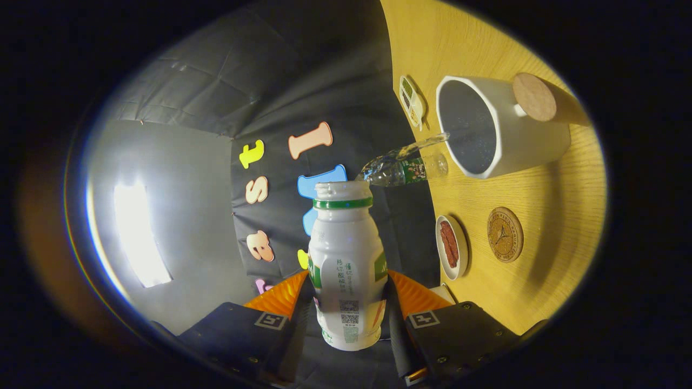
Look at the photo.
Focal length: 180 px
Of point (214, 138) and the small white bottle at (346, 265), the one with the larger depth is point (214, 138).
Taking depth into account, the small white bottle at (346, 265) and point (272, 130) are 1.173 metres apart.
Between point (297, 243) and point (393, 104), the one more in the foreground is point (393, 104).
